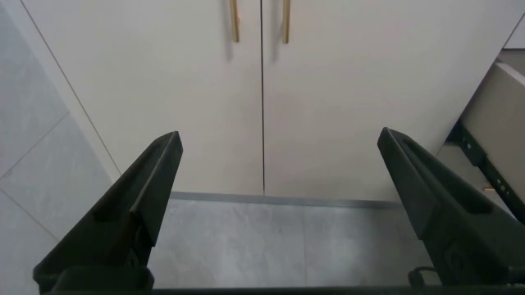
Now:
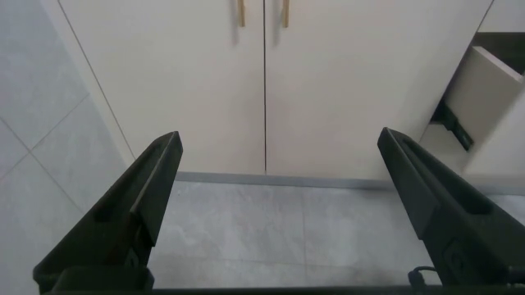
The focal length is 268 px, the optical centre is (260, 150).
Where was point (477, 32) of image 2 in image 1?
[505, 47]
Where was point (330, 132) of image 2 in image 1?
[335, 152]
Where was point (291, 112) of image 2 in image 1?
[292, 132]
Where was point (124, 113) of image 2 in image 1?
[109, 132]
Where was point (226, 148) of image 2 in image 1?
[221, 168]
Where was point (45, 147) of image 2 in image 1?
[15, 176]
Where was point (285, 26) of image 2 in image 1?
[286, 42]
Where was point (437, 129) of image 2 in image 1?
[454, 151]
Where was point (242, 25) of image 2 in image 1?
[236, 41]
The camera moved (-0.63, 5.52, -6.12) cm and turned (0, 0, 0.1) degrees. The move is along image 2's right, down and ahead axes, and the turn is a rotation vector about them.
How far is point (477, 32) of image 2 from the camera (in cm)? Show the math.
Match in image 1: (505, 47)
Lens distortion: too large to triangulate
Depth by eye: about 52.9 cm
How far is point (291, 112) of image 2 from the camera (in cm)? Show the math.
Match in image 1: (292, 132)
Lens distortion: small
Without the rotation = (292, 132) rotated by (0, 0, -0.1) degrees = (292, 132)
Disparity in y = 132 - 112 = 20 px
Pixels from centre = 132 - 150 = -18 px
Depth = (focal length * move down - pixels from centre * move ahead) / disparity = (268 * 5.52 - (-18) * (-6.12)) / 20 = (1479.36 - 110.16) / 20 = 1369.2 / 20 = 68.5 cm
